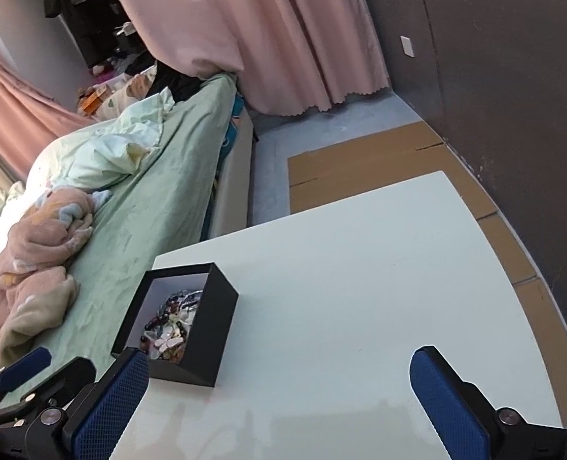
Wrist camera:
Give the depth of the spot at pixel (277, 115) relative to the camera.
About 172.5cm.
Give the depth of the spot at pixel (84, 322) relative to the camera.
About 41.7cm.
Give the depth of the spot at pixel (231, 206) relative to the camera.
About 91.6cm.
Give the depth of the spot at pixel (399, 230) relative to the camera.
About 32.6cm.
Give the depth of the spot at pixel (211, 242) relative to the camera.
About 43.7cm.
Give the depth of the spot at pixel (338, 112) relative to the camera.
About 162.3cm.
